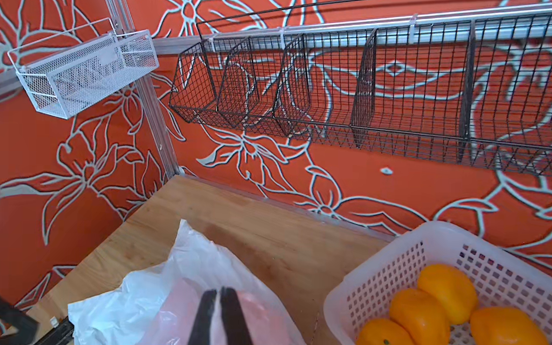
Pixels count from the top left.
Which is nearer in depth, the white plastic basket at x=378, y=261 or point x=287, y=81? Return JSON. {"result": "white plastic basket at x=378, y=261"}
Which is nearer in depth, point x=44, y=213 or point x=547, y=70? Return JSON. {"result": "point x=547, y=70"}
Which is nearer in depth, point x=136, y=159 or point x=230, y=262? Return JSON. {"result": "point x=230, y=262"}
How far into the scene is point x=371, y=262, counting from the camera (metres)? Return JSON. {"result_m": 0.490}
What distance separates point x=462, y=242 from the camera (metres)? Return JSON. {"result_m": 0.524}
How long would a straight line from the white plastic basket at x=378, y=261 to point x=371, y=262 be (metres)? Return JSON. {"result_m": 0.012}
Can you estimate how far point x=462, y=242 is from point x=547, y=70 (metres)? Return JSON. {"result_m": 0.246}
